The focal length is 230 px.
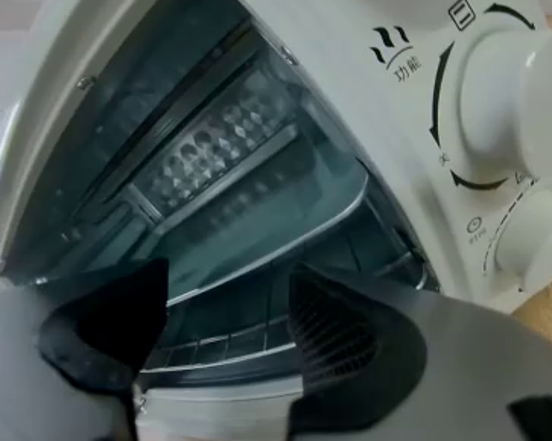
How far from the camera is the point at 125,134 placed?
11.3 cm

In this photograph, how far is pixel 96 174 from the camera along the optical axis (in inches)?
5.11

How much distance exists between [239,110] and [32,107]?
0.254m

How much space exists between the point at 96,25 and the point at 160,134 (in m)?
0.231

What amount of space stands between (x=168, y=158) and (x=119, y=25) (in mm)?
297

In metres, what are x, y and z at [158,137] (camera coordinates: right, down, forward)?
(-0.145, -0.099, 0.247)

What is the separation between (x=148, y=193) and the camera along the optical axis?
0.350 meters

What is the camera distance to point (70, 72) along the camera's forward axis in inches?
1.76

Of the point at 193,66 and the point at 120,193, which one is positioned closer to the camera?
the point at 193,66

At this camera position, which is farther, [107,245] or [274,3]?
[107,245]

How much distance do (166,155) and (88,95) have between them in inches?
10.66

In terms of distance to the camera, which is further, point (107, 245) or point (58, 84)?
point (107, 245)

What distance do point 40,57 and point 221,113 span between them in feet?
0.840

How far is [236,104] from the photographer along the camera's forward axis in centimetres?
26.7

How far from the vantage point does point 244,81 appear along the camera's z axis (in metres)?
0.248

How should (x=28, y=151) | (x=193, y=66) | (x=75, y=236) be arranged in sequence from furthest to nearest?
(x=75, y=236) → (x=193, y=66) → (x=28, y=151)

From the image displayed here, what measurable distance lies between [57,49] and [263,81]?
25.0 cm

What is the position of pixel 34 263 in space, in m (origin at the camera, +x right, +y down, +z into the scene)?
(-0.254, 0.069, 0.175)

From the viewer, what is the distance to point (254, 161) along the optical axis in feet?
1.024

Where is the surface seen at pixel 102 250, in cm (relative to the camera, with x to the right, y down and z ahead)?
(-23.0, 5.4, 26.6)

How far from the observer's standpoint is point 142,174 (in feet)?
1.076

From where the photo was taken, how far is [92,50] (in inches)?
1.69

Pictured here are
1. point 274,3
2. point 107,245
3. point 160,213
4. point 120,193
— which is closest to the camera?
point 274,3
